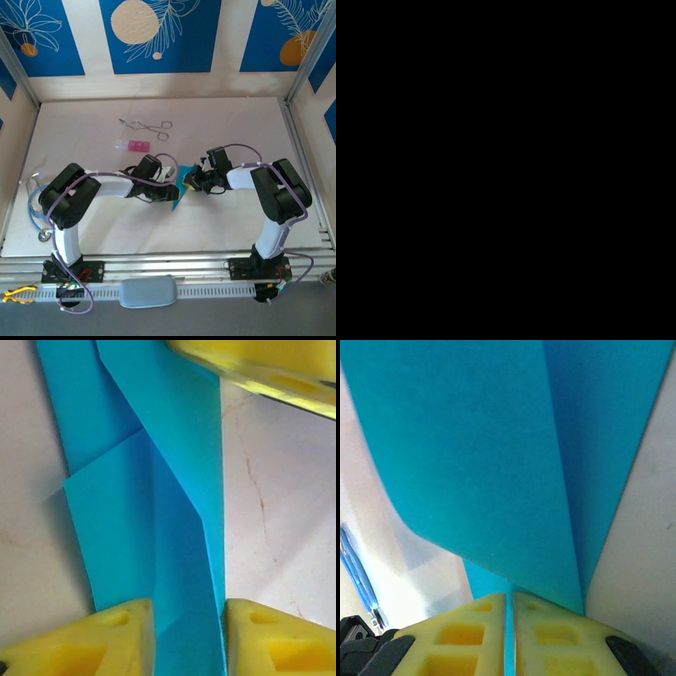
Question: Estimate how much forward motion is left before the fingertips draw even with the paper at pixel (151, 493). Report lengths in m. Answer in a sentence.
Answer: Depth-wise, along the approach, the paper at pixel (151, 493) lies in front of the fingers by 0.009m.

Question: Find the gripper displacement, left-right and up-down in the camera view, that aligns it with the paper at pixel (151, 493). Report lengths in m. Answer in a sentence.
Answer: Centering the claw on the paper at pixel (151, 493) means moving it 0.008m to the left and 0.029m up.

